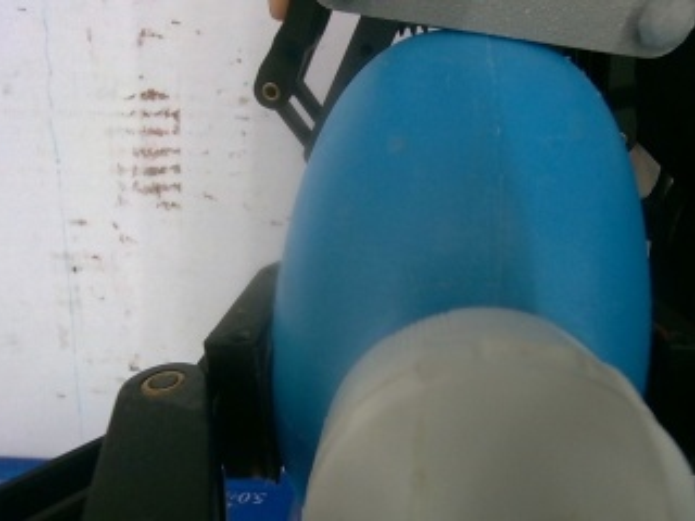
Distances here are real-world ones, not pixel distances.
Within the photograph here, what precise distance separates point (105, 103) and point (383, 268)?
28.9cm

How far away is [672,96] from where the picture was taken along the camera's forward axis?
0.393 m

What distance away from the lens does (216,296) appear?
319 mm

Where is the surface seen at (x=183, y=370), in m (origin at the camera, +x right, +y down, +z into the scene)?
(-0.026, 0.018, 0.078)

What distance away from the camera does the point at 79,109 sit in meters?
0.300

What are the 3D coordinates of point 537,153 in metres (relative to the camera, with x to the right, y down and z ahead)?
(0.030, -0.017, 0.071)

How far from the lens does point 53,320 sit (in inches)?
13.04

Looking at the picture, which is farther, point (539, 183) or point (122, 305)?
point (122, 305)

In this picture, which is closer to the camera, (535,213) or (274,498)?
(535,213)

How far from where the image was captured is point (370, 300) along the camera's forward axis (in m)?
0.071

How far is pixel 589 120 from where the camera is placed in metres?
0.076

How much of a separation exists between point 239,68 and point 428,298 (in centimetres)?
26.1

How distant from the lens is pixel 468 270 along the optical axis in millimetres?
68

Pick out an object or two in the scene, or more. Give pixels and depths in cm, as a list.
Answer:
- white cap (496, 424): 5.0 cm

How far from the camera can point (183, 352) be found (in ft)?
1.081

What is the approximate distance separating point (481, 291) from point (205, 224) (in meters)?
0.267

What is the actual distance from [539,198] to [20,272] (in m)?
0.352
